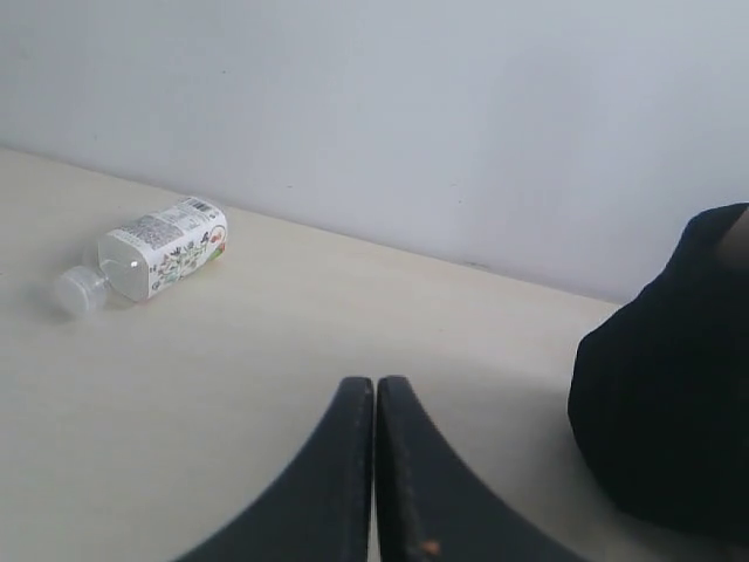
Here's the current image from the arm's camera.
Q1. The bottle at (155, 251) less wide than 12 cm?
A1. Yes.

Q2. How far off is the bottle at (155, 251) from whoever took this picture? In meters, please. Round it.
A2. 0.53

